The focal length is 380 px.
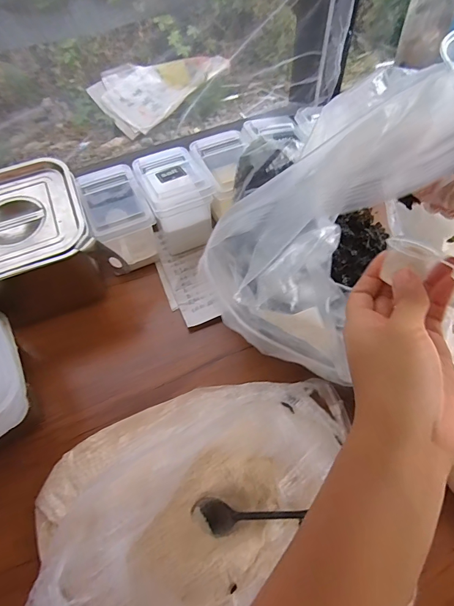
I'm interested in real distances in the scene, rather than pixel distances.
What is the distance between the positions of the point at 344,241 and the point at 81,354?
14.98 inches

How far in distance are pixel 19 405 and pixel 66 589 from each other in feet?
0.514

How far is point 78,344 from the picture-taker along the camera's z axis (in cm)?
52.7

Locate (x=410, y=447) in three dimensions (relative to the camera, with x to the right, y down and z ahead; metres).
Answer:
(0.101, 0.079, 0.206)

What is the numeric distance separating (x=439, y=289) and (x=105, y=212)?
457 millimetres

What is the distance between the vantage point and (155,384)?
0.518 meters

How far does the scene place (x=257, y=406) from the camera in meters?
0.321

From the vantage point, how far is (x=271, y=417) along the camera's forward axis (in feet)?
1.041

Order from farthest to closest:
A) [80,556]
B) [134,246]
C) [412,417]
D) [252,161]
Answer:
1. [134,246]
2. [252,161]
3. [80,556]
4. [412,417]

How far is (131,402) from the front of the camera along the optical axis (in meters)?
0.509

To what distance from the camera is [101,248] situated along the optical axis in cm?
43.2

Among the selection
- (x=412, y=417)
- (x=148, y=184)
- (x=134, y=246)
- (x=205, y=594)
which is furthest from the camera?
(x=134, y=246)

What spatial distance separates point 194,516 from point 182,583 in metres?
0.050

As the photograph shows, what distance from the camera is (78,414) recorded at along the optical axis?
1.639ft

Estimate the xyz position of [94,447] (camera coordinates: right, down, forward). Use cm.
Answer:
(-13.3, 14.5, 37.7)

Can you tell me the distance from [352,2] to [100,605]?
2.135 ft

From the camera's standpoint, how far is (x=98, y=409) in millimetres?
508

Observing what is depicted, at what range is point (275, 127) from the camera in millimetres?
531

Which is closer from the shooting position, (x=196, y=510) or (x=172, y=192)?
(x=196, y=510)

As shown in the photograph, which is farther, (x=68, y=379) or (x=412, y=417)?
(x=68, y=379)

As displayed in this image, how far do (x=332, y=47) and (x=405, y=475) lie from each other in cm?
52.5

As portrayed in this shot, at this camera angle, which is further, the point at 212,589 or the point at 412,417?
the point at 212,589

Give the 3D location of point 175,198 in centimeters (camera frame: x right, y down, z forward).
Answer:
(-6.4, -13.1, 47.2)
